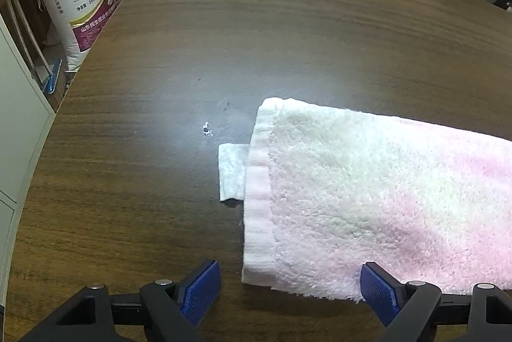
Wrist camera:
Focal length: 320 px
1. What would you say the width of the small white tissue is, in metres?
0.017
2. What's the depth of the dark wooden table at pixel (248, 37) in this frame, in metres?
0.251
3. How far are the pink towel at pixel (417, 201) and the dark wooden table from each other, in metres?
0.193
